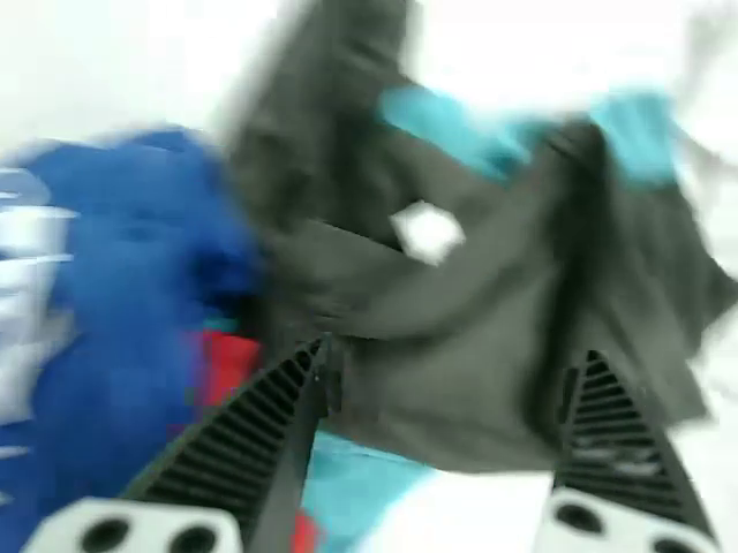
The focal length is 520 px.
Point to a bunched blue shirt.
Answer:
[105,289]

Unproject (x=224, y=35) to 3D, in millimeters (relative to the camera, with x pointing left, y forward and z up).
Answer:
(69, 252, 117)

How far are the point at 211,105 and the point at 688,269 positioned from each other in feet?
0.754

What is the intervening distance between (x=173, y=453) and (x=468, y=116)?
0.643ft

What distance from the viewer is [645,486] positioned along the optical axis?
80 mm

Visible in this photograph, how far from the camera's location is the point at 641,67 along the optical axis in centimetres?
23.4

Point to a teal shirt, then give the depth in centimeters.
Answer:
(461,131), 22.9 centimeters

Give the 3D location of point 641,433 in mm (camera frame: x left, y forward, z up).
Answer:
(-47, 90, -27)

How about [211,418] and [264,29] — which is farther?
[264,29]

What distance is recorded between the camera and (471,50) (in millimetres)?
241

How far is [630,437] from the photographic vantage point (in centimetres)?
9.0

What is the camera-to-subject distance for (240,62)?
251 millimetres

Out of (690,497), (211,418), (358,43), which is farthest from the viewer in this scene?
(358,43)

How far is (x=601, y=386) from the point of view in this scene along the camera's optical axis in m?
0.104

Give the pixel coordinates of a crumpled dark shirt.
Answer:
(461, 334)

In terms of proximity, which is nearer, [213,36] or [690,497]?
[690,497]

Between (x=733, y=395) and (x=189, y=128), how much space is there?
0.936 ft

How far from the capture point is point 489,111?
24.0 centimetres

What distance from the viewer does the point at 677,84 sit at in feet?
0.766

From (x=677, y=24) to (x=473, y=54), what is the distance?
90mm
